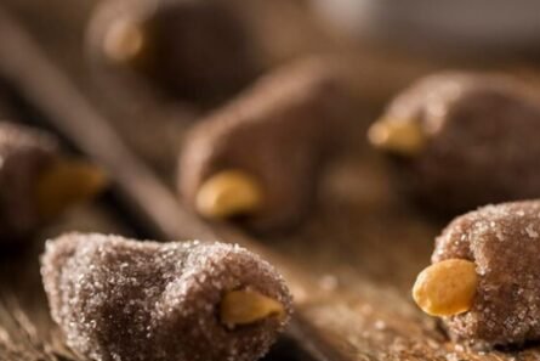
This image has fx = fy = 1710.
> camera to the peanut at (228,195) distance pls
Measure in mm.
262 millimetres
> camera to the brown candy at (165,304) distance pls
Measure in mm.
218 millimetres
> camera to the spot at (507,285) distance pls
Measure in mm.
225 millimetres
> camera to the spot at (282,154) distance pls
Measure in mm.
272 millimetres
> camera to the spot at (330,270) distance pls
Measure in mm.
263 millimetres
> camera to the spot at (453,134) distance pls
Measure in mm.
263 millimetres
